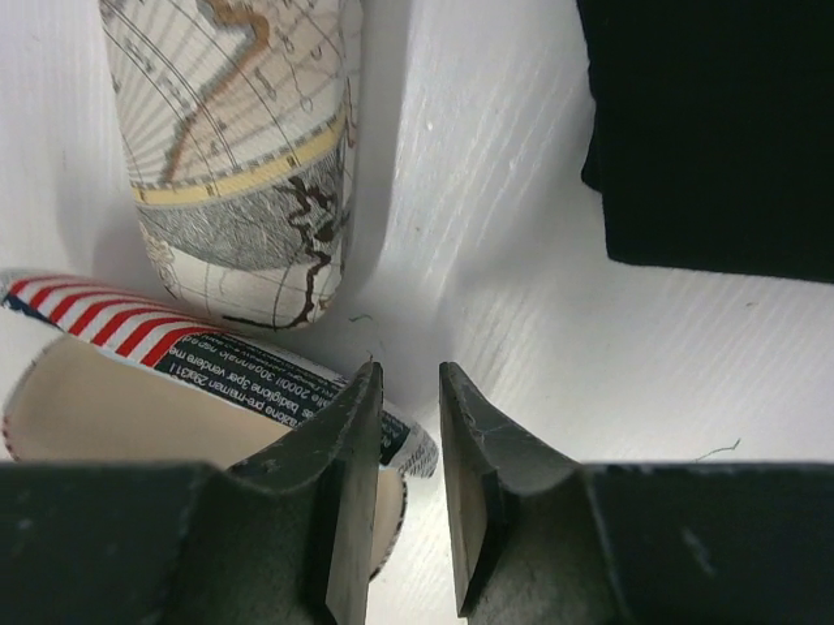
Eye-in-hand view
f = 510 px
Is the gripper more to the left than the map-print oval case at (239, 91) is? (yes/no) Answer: No
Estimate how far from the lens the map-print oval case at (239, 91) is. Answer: Relative to the camera, the map-print oval case at (239, 91) sits at a depth of 120 mm.
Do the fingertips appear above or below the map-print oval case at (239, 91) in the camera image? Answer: In the camera image, the fingertips are below the map-print oval case at (239, 91).
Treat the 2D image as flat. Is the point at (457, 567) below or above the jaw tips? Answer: In the 2D image, the point at (457, 567) is below the jaw tips.
